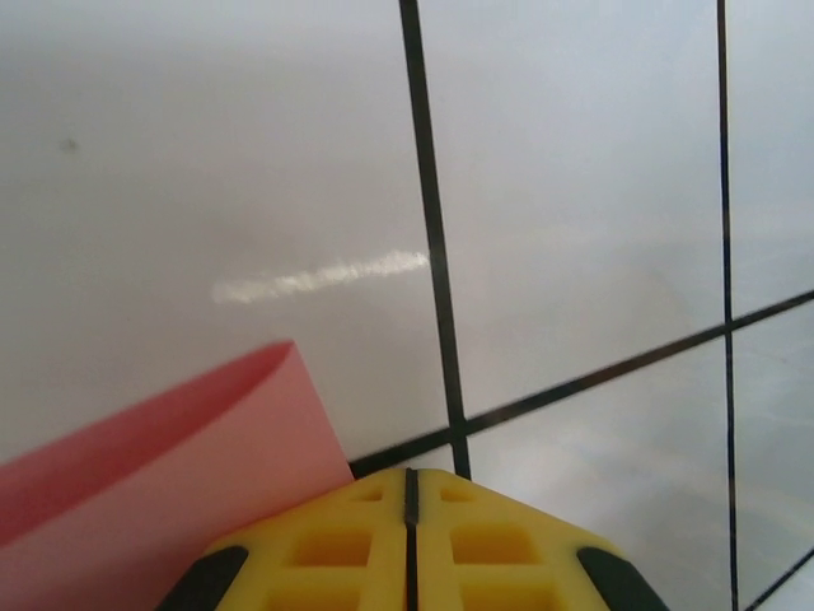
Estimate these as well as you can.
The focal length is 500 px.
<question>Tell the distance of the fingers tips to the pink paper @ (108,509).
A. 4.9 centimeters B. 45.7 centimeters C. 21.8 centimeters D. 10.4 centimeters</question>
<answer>A</answer>
